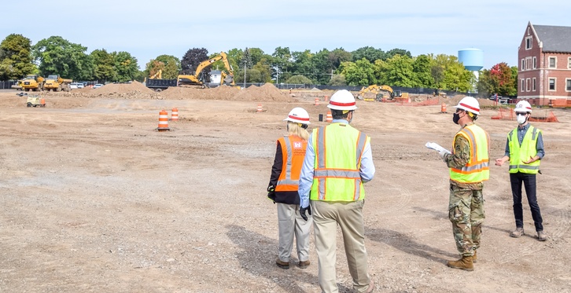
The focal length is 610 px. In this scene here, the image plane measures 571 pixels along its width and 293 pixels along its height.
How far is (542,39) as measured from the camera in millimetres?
75573

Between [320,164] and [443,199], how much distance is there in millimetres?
7385

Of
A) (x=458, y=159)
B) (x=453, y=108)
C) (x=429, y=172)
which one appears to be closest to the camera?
(x=458, y=159)

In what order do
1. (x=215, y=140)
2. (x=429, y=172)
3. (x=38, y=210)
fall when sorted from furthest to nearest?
(x=215, y=140) > (x=429, y=172) > (x=38, y=210)

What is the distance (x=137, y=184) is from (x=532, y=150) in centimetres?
855

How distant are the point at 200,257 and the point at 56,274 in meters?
1.74

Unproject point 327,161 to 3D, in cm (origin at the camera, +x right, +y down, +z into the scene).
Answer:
(40, 14, 582)

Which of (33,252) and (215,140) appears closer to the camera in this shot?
(33,252)

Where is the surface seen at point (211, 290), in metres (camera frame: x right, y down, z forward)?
(-0.79, 1.55, 6.62)

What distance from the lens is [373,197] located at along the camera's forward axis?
1264 centimetres

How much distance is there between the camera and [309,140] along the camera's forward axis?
5957mm

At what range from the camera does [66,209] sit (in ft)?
35.8

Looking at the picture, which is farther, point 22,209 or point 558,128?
point 558,128

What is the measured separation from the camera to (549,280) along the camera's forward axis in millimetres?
7017

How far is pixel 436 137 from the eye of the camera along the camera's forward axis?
2849 cm

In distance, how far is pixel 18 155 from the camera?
18.5m

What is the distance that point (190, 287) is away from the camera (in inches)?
265

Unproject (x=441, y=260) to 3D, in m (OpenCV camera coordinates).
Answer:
(2.06, 1.50, 7.95)

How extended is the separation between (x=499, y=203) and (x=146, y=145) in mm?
13218

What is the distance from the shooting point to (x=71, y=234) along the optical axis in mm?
9091

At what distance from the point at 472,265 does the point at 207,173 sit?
9.17 meters

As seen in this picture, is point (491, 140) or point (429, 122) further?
point (429, 122)

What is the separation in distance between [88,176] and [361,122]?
22890mm
